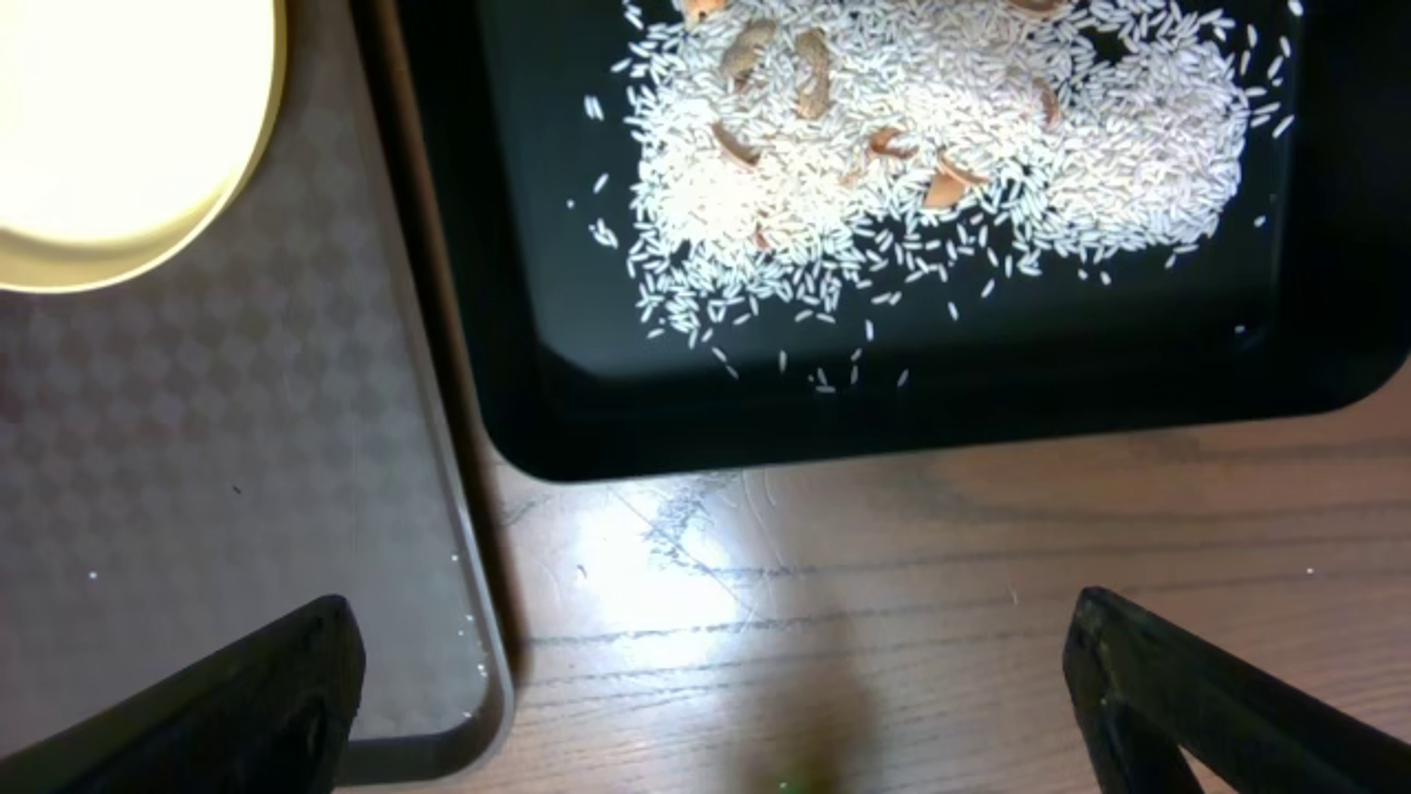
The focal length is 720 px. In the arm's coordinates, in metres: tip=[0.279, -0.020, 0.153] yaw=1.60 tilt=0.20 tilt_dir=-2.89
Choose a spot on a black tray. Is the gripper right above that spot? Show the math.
Black tray: pixel (554, 331)
Where the gripper would land: (722, 382)
Error right in the picture ≈ -0.060 m
Error up in the picture ≈ 0.018 m
Picture right, in the arm's axes = (cos(yaw), sin(yaw)) = (cos(1.60), sin(1.60)) = (-0.029, 1.000)
Picture up, in the arm's axes = (-sin(yaw), cos(yaw)) = (-1.000, -0.029)
Move = error right × picture right + error up × picture up = -0.060 × (-0.029, 1.000) + 0.018 × (-1.000, -0.029) = (-0.016, -0.061) m
New position = tip + move = (0.279, -0.020) + (-0.016, -0.061) = (0.263, -0.081) m
Distance to move = √((-0.016)² + (-0.061)²) = 0.063 m
Lined up (within 0.02 m)? 0.063 ≥ 0.02, so no
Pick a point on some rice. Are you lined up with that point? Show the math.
Rice: pixel (927, 133)
Where the gripper would land: (722, 382)
Error right in the picture ≈ 0.063 m
Error up in the picture ≈ 0.083 m
Picture right, in the arm's axes = (cos(yaw), sin(yaw)) = (cos(1.60), sin(1.60)) = (-0.029, 1.000)
Picture up, in the arm's axes = (-sin(yaw), cos(yaw)) = (-1.000, -0.029)
Move = error right × picture right + error up × picture up = 0.063 × (-0.029, 1.000) + 0.083 × (-1.000, -0.029) = (-0.085, 0.061) m
New position = tip + move = (0.279, -0.020) + (-0.085, 0.061) = (0.194, 0.041) m
Distance to move = √((-0.085)² + 0.061²) = 0.105 m
Lined up (within 0.02 m)? 0.105 ≥ 0.02, so no
